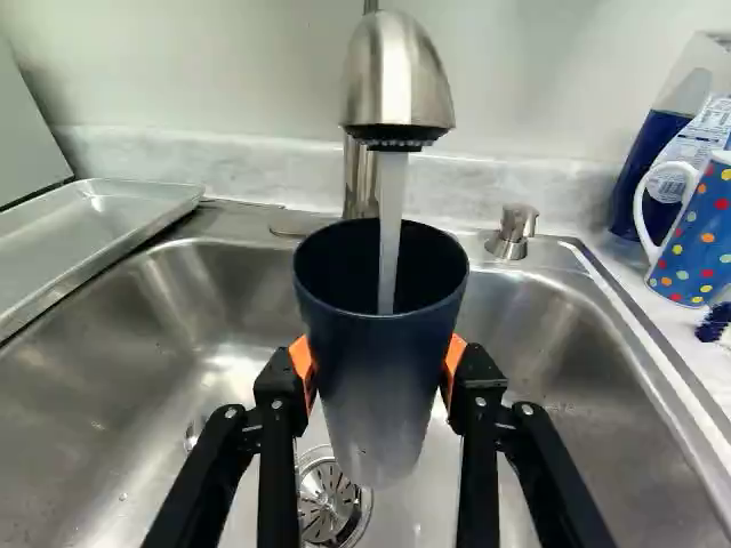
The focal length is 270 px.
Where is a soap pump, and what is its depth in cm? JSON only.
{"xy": [516, 227], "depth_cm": 33.0}
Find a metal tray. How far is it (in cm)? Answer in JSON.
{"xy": [97, 234], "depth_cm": 35.1}
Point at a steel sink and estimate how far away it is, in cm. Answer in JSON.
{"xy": [104, 377], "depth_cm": 29.0}
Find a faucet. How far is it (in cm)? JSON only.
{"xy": [398, 74], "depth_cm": 10.6}
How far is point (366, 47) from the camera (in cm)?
11.3
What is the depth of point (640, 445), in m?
0.21
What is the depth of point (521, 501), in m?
0.32
